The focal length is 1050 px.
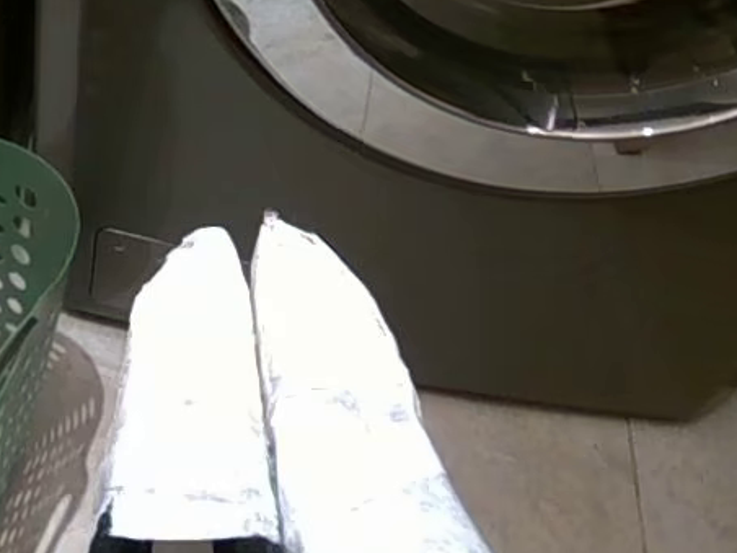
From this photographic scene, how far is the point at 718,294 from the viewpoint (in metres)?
0.915

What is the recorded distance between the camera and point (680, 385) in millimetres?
1007

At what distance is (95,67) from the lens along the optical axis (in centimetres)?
67.1

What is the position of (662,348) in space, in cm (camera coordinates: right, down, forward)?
(24.4, 6.2, 96.2)

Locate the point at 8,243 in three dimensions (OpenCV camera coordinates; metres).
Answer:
(-0.234, -0.022, 0.655)

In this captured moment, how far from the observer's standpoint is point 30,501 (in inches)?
32.11

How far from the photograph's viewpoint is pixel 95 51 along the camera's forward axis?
0.663 meters

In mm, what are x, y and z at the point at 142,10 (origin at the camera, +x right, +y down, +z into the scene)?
(-142, -167, 648)

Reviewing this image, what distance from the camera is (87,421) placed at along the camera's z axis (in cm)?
86.6

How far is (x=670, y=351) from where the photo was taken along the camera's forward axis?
0.967 metres

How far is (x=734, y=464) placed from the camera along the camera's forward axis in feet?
3.593

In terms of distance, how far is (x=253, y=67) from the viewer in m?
0.690
